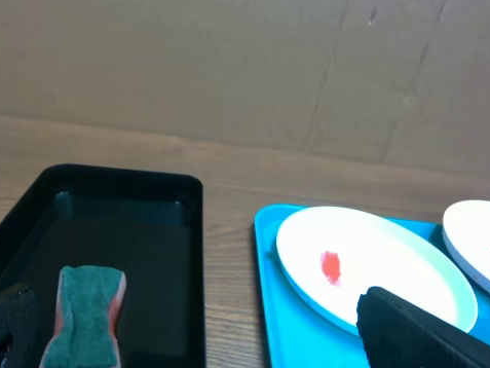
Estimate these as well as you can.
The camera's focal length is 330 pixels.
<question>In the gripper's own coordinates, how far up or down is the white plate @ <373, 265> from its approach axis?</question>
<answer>16.7 centimeters down.</answer>
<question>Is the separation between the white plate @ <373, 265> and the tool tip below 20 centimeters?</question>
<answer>No.</answer>
